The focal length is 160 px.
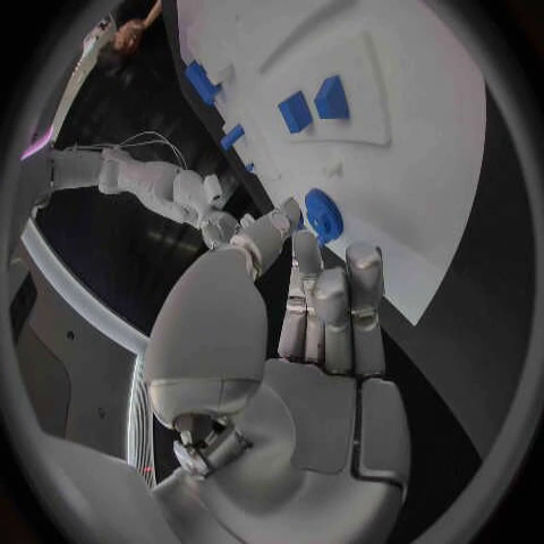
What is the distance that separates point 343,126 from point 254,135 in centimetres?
15.3

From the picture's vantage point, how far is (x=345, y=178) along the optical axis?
0.371 ft

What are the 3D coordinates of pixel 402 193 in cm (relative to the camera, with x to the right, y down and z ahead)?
(8.2, -4.0, 7.3)

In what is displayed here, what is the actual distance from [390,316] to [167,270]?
1481 millimetres

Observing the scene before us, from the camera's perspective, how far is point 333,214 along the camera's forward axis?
0.147 m

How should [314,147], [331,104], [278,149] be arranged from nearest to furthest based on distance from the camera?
[331,104], [314,147], [278,149]

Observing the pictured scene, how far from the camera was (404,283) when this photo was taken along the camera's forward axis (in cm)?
11.9

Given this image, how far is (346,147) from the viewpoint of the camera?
0.090m

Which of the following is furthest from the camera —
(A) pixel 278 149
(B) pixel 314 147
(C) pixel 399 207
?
(A) pixel 278 149

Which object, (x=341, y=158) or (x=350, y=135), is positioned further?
(x=341, y=158)

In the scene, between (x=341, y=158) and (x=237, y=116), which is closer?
(x=341, y=158)

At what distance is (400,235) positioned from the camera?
0.308ft

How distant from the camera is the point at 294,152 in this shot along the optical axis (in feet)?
0.488

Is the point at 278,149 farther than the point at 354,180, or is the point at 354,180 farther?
the point at 278,149

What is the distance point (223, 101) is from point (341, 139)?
0.745 feet

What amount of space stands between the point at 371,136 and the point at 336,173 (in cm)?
5.7

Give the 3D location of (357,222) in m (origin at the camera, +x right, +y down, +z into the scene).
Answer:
(0.082, -0.038, 0.135)

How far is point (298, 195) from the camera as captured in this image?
214mm

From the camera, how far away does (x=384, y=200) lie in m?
0.090

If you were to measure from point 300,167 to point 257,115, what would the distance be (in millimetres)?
74

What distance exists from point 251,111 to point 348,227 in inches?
6.40

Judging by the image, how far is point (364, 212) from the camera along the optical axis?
4.63 inches

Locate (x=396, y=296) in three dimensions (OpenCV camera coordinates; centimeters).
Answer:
(13.9, 2.3, 14.2)
